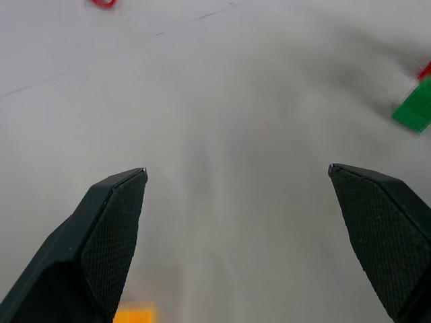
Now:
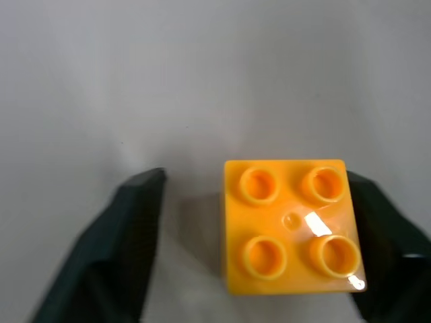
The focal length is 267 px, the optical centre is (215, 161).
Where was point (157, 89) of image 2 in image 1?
hidden
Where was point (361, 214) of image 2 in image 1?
on the gripper
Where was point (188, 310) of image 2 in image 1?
out of view
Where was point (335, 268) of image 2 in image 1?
out of view
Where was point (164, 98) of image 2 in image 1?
hidden
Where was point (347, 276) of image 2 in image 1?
out of view
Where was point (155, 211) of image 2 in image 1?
on the gripper
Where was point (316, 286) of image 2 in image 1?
out of view
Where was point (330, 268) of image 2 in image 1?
out of view
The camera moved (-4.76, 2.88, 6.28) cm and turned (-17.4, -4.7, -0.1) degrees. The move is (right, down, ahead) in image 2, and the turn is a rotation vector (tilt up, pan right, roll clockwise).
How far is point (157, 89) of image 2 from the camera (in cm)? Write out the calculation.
In image 1: hidden, so can't triangulate
Depth by eye: about 11.8 cm
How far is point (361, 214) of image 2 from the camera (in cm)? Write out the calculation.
In image 1: it moves with the camera, so can't triangulate
Depth by eye: about 7.9 cm
